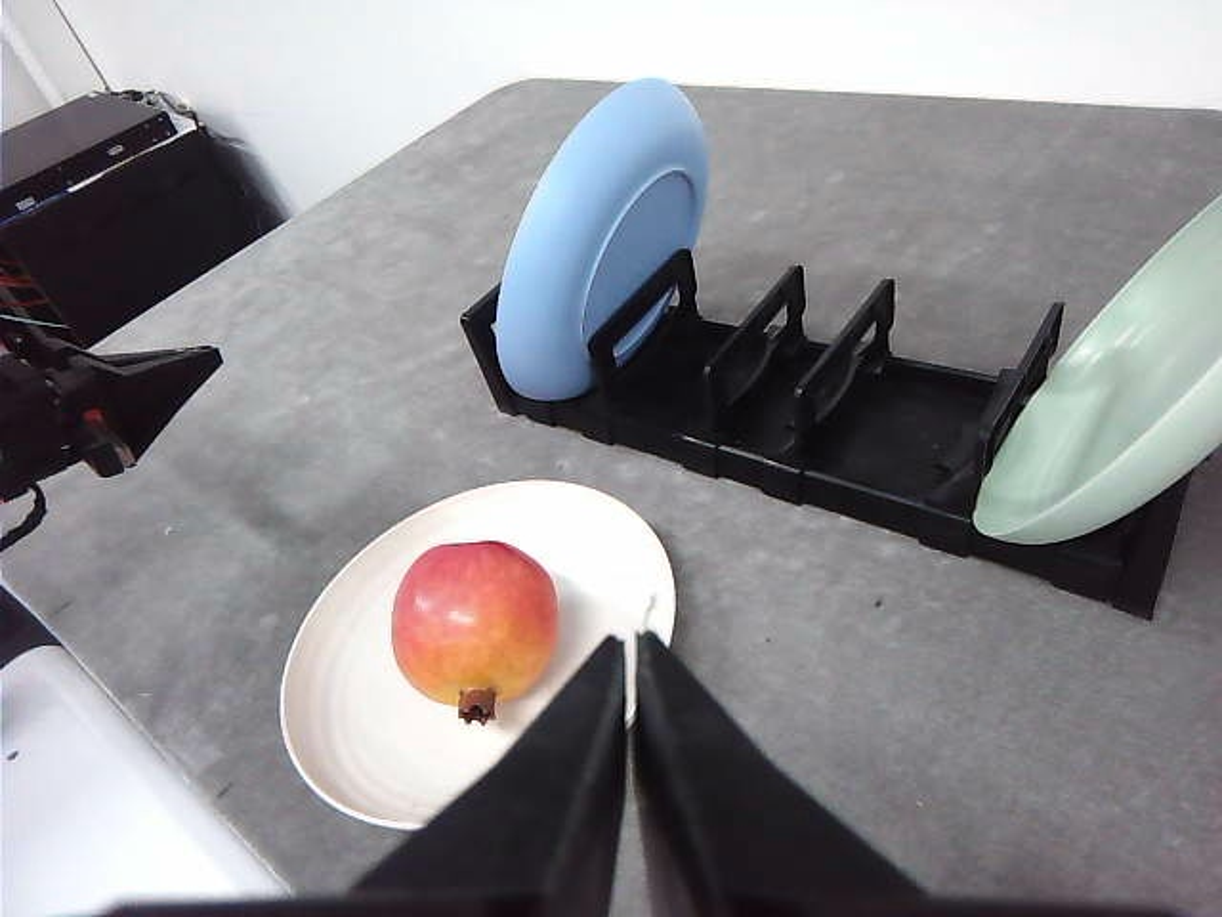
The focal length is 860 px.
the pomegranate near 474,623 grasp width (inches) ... 3.1
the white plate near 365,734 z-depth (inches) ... 16.3
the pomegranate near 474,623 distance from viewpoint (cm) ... 37.7
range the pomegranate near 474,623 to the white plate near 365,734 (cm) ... 9.1
